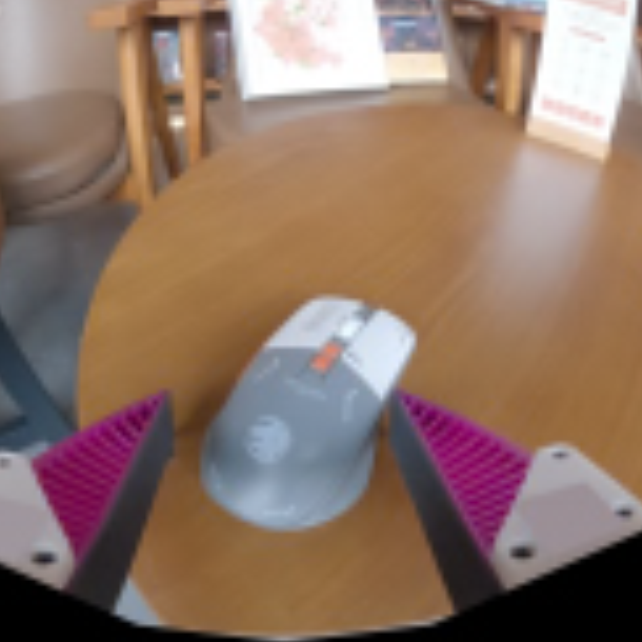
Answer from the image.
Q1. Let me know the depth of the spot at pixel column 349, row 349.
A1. Roughly 19.5 cm.

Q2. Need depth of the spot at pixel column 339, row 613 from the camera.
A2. I'd say 15.5 cm.

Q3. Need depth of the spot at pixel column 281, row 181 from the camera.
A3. Roughly 36.3 cm.

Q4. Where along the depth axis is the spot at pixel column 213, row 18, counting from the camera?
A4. 150.9 cm or so.

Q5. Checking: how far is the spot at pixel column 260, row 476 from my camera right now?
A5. About 16.7 cm from the camera.

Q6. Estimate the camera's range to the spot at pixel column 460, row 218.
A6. That's 33.7 cm.

